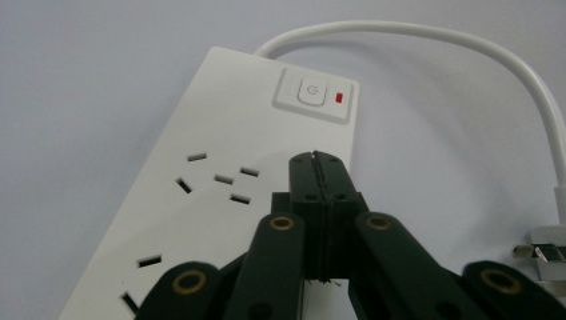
Tell me how far into the scene the spot at pixel 487,179 sits, measured from the camera. In inches, please.

6.3

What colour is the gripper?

Mostly black

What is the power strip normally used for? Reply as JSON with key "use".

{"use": "supplying electricity to several devices from one wall outlet"}

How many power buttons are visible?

There is one power button.

